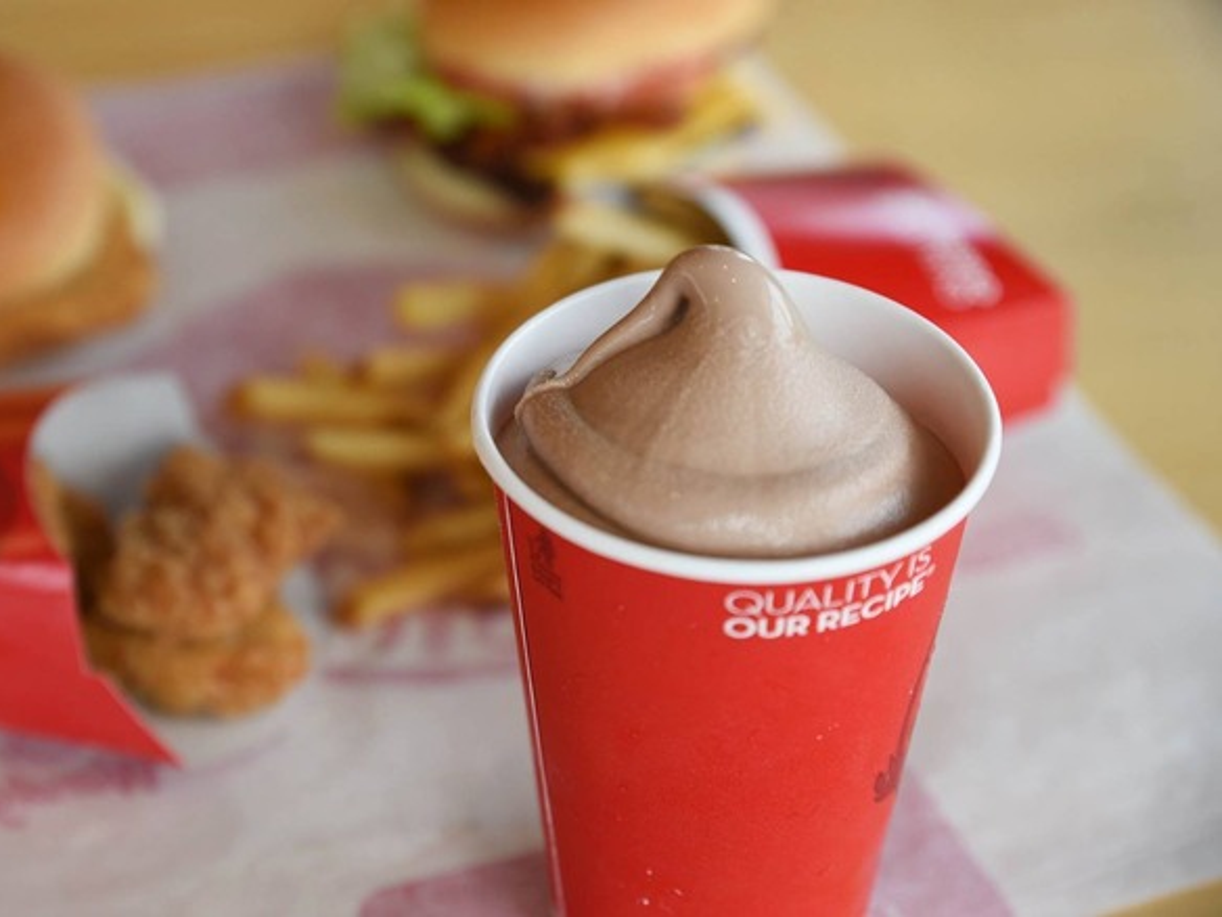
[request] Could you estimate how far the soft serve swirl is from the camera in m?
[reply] Depth: 0.436 metres.
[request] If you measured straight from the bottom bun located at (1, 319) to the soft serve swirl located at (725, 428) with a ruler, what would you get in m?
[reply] It comes to 0.282 metres.
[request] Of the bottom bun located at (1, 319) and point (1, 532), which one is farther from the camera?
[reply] The bottom bun located at (1, 319) is more distant.
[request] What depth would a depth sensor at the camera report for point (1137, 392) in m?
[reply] Estimated at 0.640 metres.
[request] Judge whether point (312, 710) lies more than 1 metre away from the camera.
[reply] No
